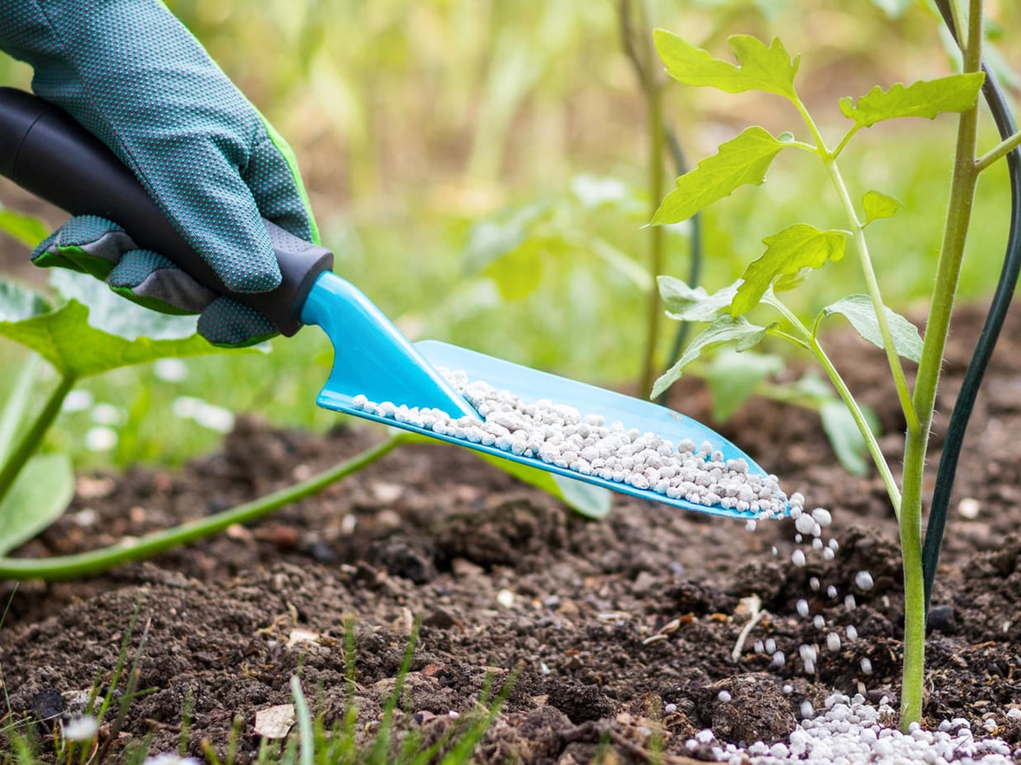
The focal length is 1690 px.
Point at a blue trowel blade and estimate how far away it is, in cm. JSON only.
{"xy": [425, 389], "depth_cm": 60.0}
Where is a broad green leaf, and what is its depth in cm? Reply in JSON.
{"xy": [915, 100], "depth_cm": 50.6}
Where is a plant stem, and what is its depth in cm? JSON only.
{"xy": [182, 532], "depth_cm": 67.0}
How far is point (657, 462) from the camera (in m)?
0.574
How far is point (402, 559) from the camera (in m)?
0.691
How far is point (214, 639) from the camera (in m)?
0.610
